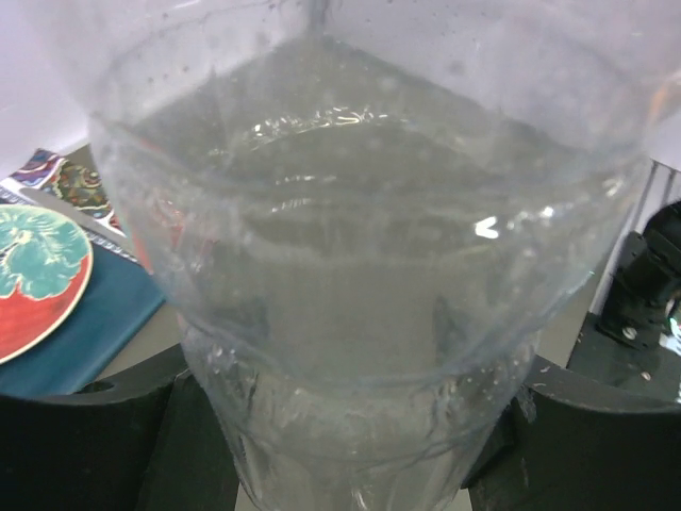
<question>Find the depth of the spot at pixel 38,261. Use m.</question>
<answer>The depth is 0.466 m.</answer>
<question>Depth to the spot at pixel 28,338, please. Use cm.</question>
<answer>About 40.3 cm from the camera.</answer>
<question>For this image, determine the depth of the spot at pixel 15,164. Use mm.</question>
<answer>About 564 mm.</answer>
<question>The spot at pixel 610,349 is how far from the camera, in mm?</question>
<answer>About 483 mm from the camera.</answer>
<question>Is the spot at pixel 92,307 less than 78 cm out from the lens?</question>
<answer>yes</answer>
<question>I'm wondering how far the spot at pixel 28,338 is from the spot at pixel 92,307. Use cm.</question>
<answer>It comes to 6.2 cm.</answer>
